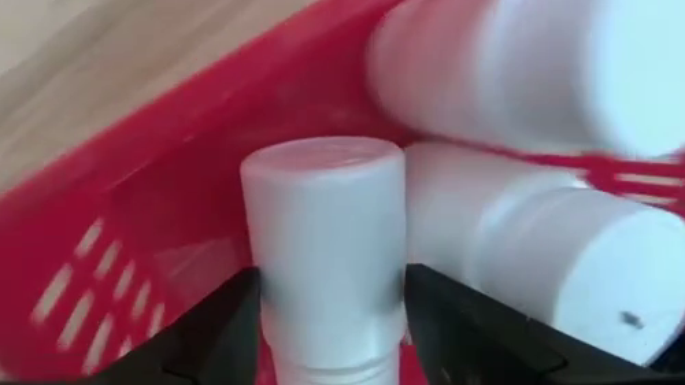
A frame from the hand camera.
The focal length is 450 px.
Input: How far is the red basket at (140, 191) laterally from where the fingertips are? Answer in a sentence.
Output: To be in line with the red basket at (140, 191), the fingertips should slide 0.052 m left.
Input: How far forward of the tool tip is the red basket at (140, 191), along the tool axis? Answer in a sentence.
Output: Moving straight along its axis, the tool tip reaches the level of the red basket at (140, 191) after 0.022 m.
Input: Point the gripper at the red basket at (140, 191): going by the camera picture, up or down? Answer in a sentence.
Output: To be aimed dead at the red basket at (140, 191), I should move in my camera view up.
